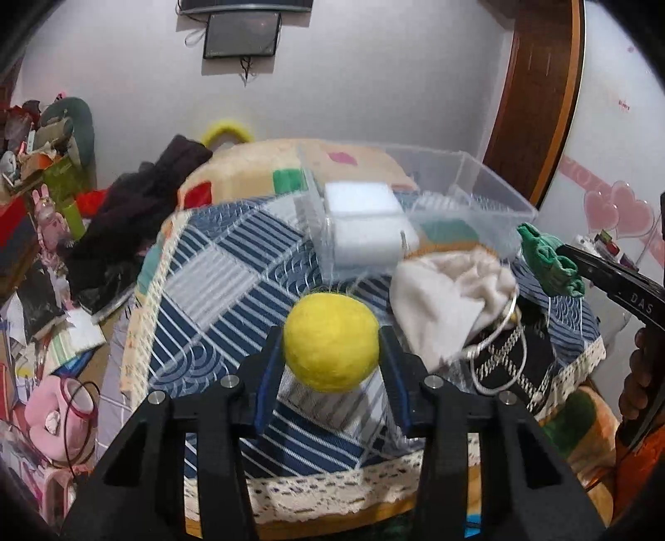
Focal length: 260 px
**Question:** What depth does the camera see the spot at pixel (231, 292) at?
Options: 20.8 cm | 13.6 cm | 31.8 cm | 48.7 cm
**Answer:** 20.8 cm

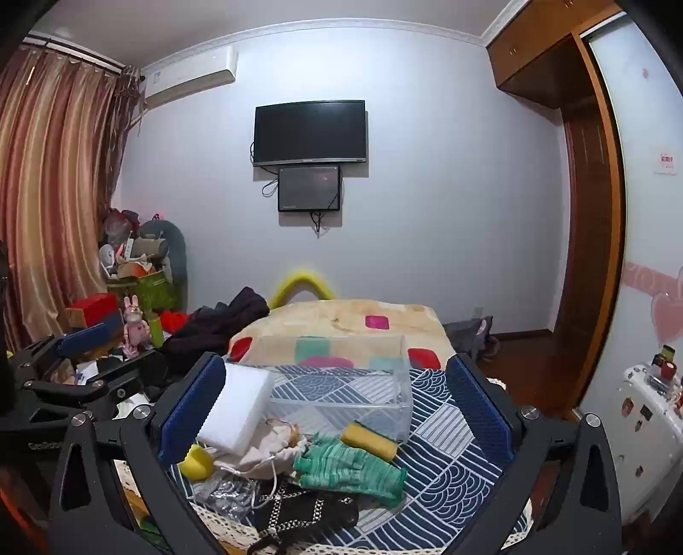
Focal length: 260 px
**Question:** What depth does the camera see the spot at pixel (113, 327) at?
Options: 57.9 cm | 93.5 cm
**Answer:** 93.5 cm

